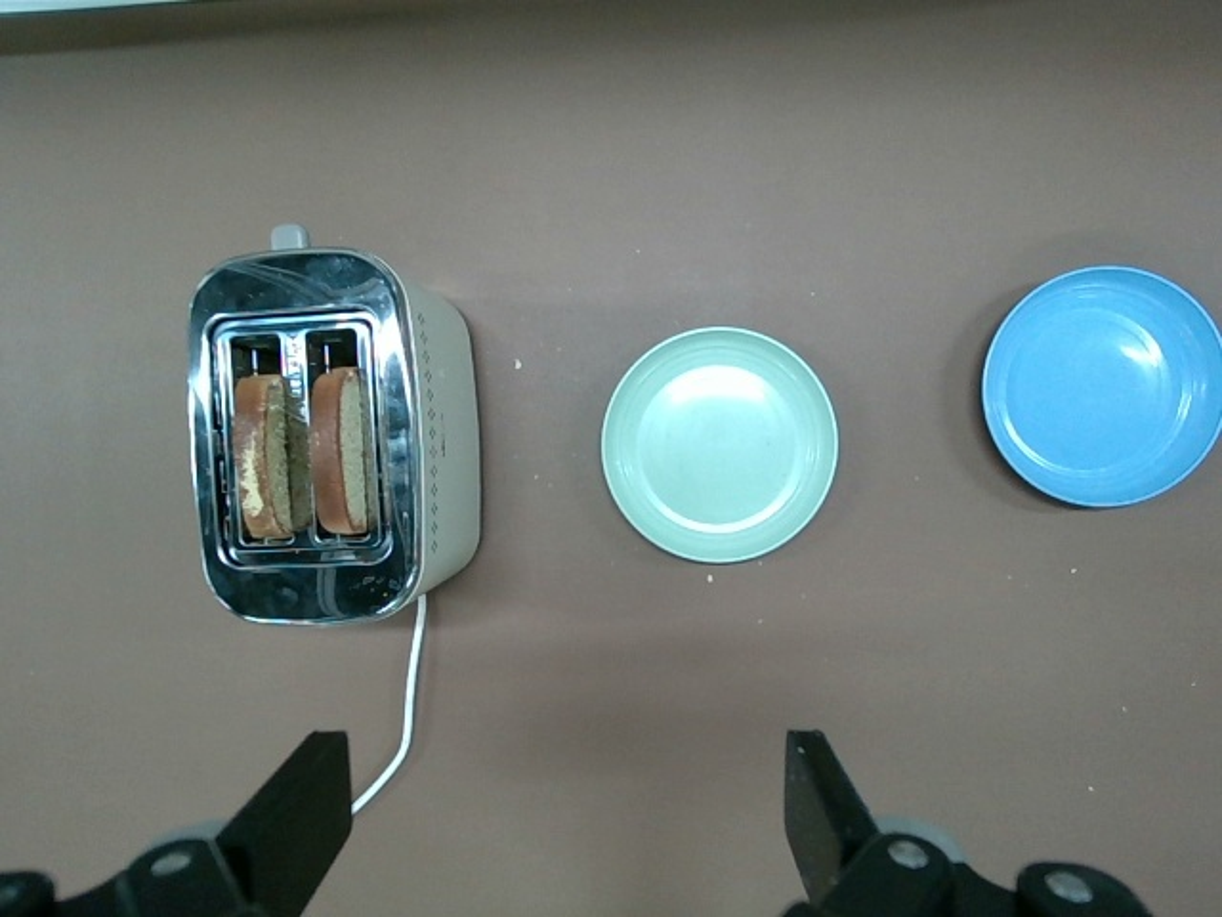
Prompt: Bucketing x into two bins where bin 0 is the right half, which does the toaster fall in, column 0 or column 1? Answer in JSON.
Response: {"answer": "column 1"}

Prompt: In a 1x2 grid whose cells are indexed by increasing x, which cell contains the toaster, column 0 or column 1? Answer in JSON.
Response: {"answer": "column 0"}

